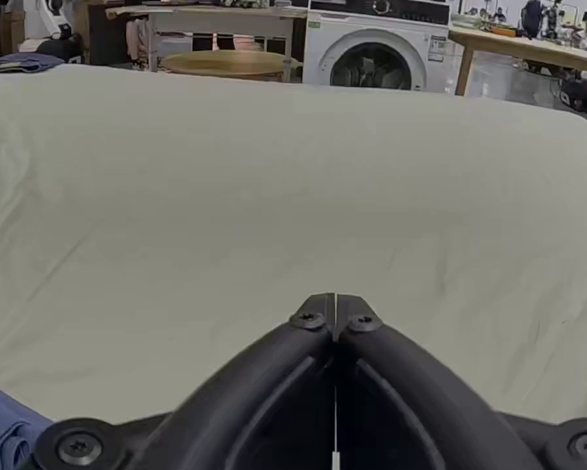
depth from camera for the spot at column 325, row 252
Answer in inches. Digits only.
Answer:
15.6
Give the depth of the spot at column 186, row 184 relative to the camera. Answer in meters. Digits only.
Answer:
0.492
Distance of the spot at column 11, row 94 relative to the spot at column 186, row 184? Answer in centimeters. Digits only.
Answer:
67.2
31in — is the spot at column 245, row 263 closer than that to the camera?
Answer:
yes
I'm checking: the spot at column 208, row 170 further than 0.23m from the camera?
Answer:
yes
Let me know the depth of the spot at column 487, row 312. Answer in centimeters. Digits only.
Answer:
32.0
